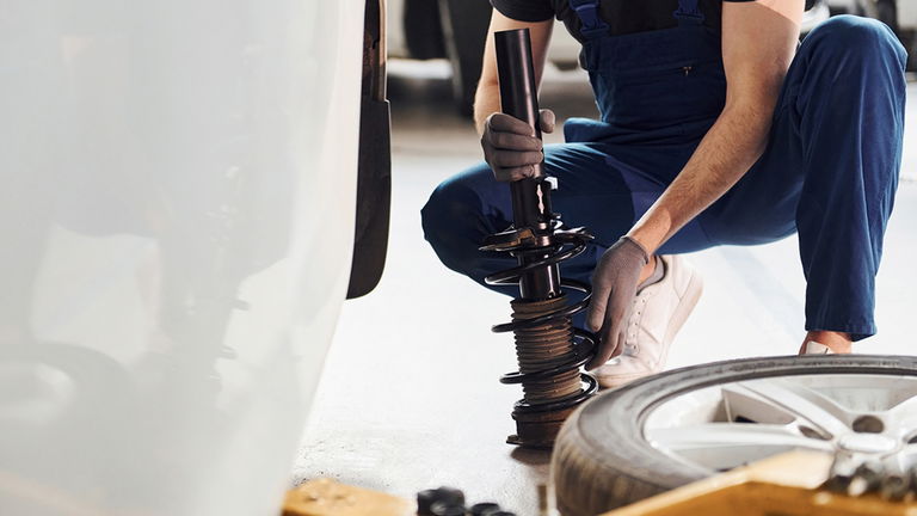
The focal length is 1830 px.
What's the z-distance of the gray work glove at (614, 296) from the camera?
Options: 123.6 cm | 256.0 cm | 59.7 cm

256.0 cm

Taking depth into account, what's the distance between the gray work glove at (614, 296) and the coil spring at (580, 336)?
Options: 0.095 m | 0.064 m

0.095 m

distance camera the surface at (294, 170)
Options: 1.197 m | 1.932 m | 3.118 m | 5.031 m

1.932 m

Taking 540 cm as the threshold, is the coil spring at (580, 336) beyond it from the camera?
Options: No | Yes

No

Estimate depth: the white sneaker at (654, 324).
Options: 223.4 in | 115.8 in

115.8 in

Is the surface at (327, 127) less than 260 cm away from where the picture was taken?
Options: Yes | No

Yes

